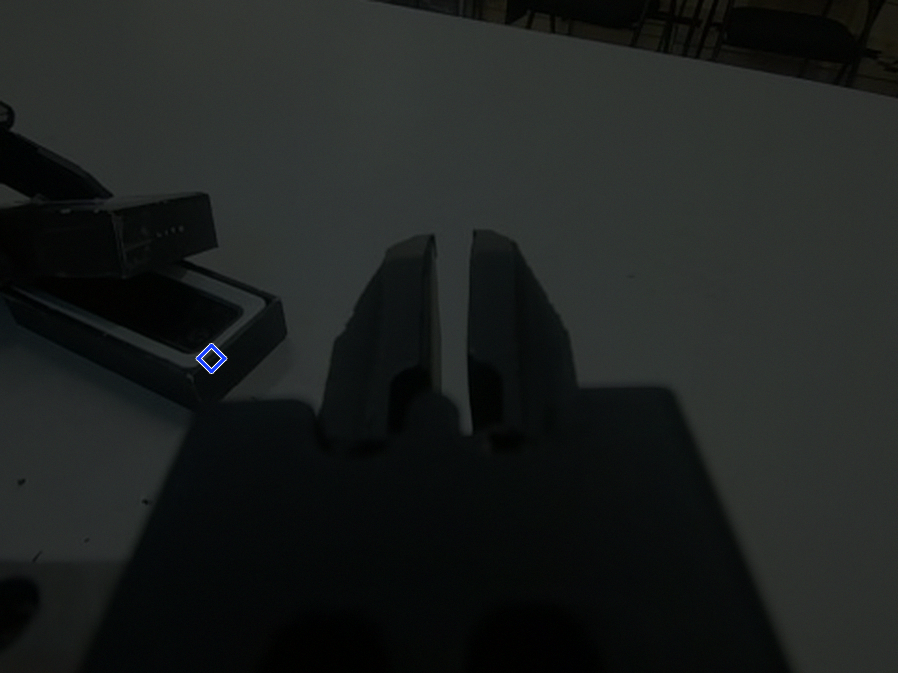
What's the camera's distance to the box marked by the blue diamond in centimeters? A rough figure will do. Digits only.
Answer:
20
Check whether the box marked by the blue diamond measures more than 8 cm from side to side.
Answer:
no
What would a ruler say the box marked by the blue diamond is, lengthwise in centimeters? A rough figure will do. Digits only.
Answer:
10
